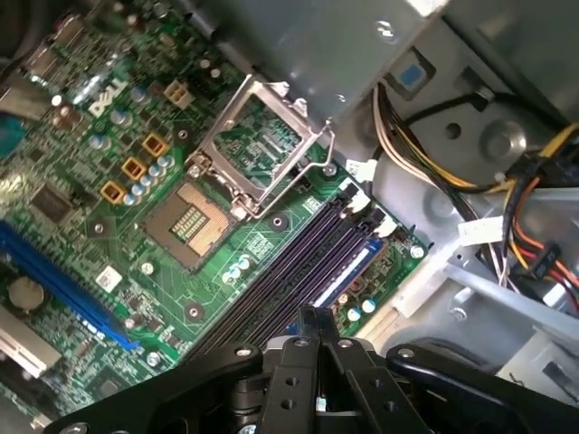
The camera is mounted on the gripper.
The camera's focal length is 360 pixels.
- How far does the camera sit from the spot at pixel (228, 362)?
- 4.0 inches
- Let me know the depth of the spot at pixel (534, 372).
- 7.0 inches
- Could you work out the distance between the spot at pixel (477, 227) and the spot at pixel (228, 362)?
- 6.0 inches
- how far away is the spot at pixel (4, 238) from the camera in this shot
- 7.9 inches
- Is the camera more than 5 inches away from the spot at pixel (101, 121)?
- yes
